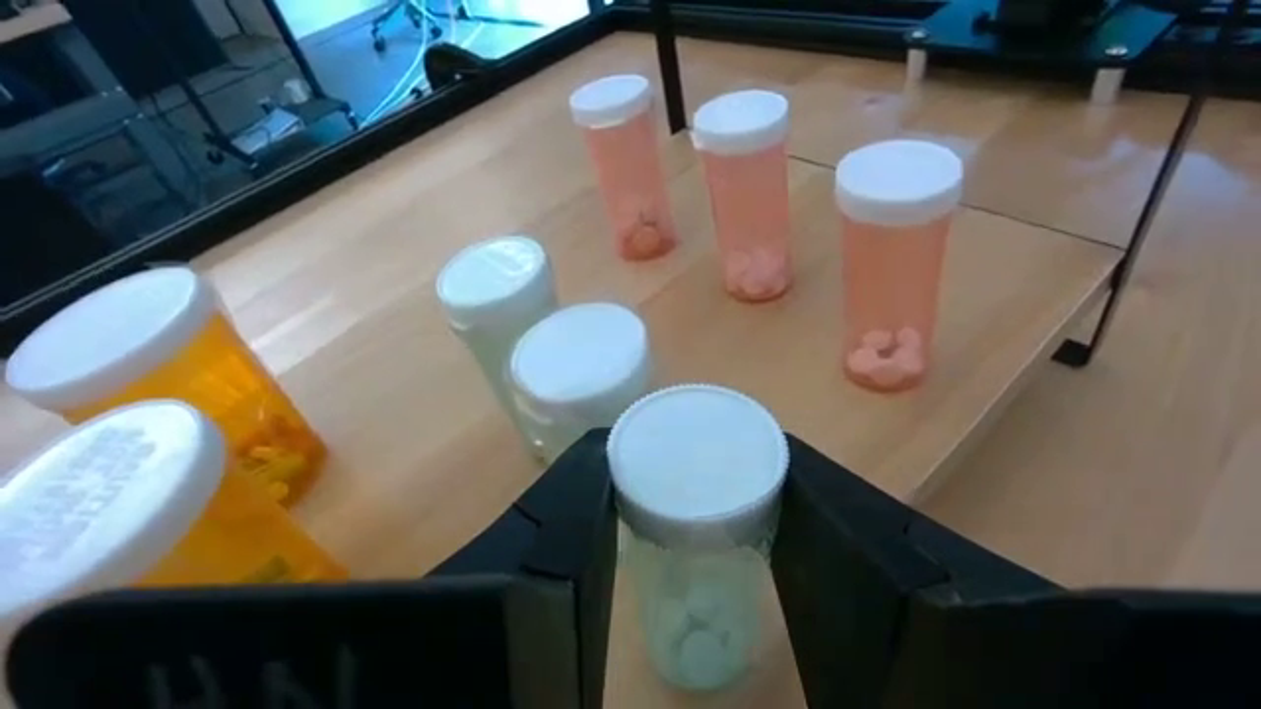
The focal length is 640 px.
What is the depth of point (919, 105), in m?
0.379
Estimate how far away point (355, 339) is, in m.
0.244
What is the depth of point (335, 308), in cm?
35.0
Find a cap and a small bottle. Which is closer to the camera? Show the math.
Cap: at (698, 444), depth ≈ 9.2 cm
Small bottle: at (899, 176), depth ≈ 13.8 cm
Depths: 9.2 < 13.8
Closer to the camera: cap
